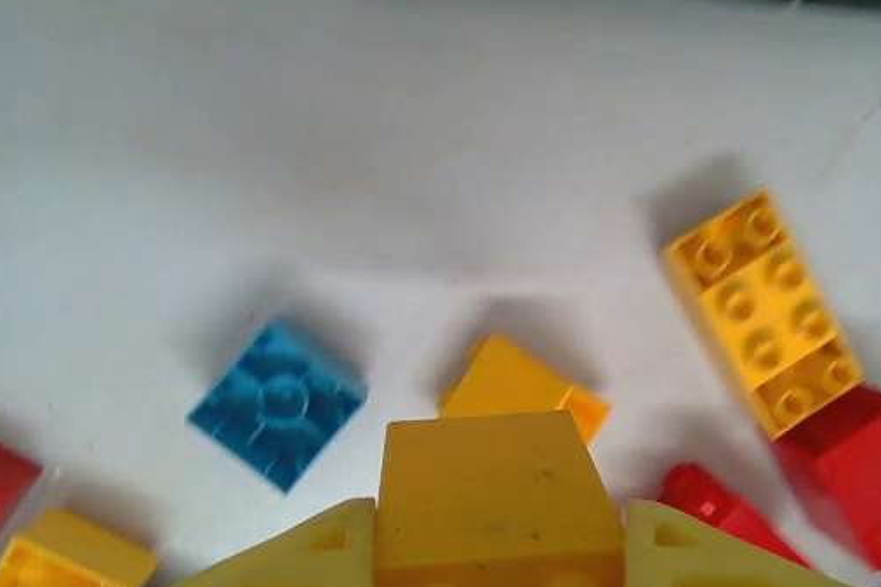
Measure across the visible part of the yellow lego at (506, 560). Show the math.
Actual size: about 2.8 cm
Edge pixels: (374, 560), (622, 560)
Size in pixels = 622 - 374 = 248 px
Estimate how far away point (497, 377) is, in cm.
18.1
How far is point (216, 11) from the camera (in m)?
0.18
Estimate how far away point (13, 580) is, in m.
0.17
